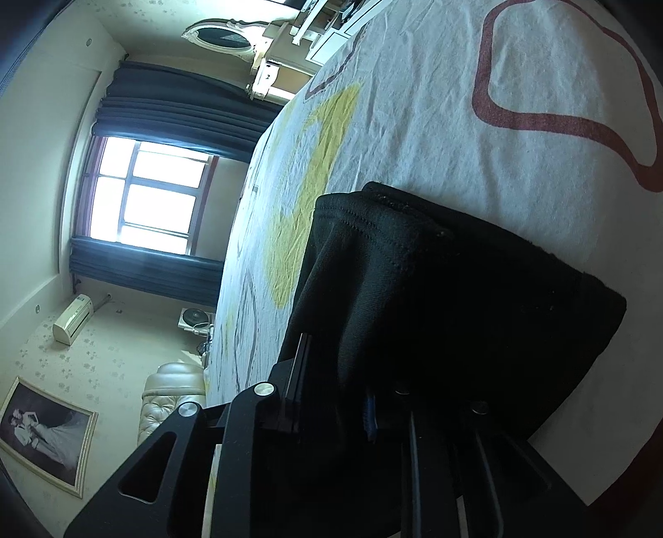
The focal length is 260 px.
<question>With the spot at pixel [243, 271] as zero, what's the depth of the spot at pixel [182, 347]?</question>
<answer>1.79 m</answer>
<question>Which sits closer to the camera, the spot at pixel [222, 209] or the spot at pixel [460, 367], in this frame?</question>
<answer>the spot at pixel [460, 367]</answer>
<question>Give me the depth of the spot at pixel [477, 328].</question>
<answer>0.07 m</answer>
<question>Distance, the spot at pixel [243, 271] to the spot at pixel [130, 389]?</question>
<answer>2.15 m</answer>
